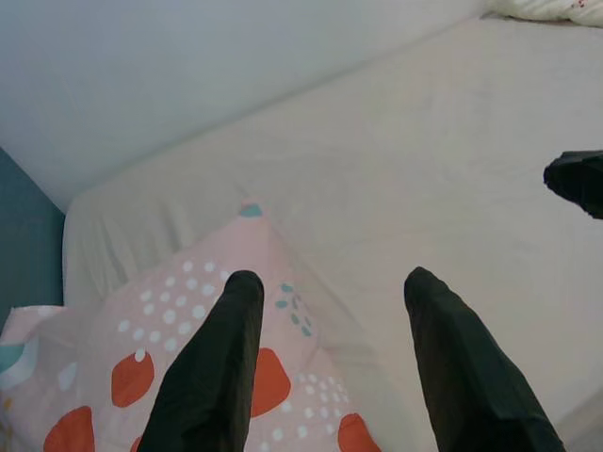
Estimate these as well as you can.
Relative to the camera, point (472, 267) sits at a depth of 512 millimetres.
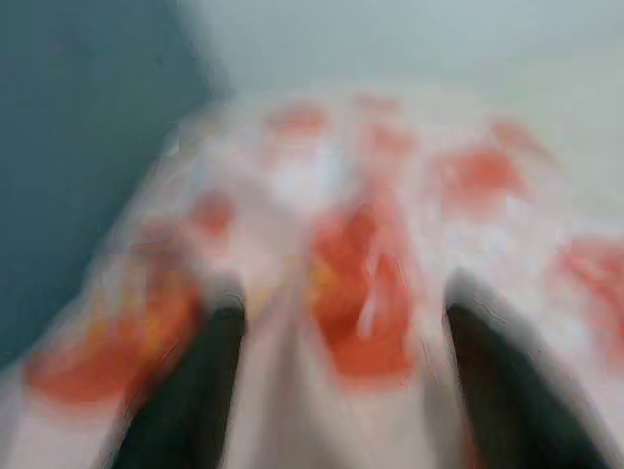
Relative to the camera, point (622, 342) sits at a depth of 132 millimetres.
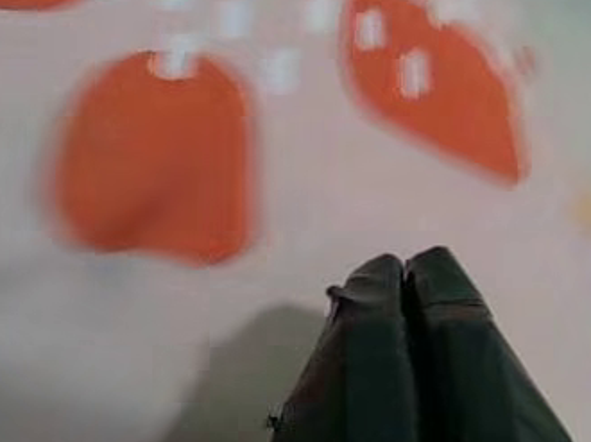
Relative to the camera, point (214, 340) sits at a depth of 109 millimetres.
